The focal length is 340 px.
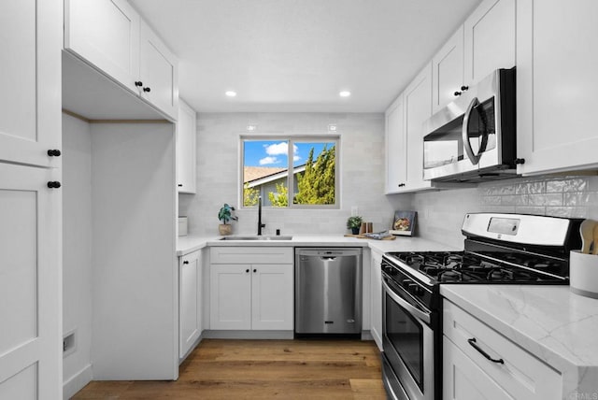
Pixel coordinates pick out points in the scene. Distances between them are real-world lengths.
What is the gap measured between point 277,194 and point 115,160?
1.91m

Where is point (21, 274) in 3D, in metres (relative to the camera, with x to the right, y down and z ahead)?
(-0.86, 0.23, 1.07)

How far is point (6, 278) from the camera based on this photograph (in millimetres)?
1011

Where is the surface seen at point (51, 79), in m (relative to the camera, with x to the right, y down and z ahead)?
(-0.85, -0.41, 1.17)

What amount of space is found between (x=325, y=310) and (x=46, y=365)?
7.52ft

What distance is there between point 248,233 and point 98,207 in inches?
66.2

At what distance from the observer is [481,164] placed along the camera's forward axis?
1.62 meters

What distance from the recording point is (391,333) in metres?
2.12

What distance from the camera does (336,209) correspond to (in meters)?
3.87

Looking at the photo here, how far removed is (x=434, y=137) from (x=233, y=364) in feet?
7.37

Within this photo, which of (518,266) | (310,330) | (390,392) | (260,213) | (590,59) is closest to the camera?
(590,59)

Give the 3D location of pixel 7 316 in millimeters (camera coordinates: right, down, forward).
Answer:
(-863, 345, 1014)

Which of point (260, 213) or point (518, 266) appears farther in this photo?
point (260, 213)

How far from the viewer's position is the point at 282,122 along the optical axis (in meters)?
3.84

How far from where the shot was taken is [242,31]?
208 centimetres

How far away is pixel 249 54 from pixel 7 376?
83.9 inches

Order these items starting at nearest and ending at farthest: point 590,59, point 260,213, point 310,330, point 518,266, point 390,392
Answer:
point 590,59 < point 518,266 < point 390,392 < point 310,330 < point 260,213

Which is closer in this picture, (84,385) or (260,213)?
(84,385)

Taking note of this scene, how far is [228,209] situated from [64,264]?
173 cm

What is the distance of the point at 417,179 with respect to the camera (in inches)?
108

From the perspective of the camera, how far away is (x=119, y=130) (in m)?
2.42

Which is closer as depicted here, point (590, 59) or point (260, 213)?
point (590, 59)

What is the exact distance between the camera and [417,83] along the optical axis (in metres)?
2.70
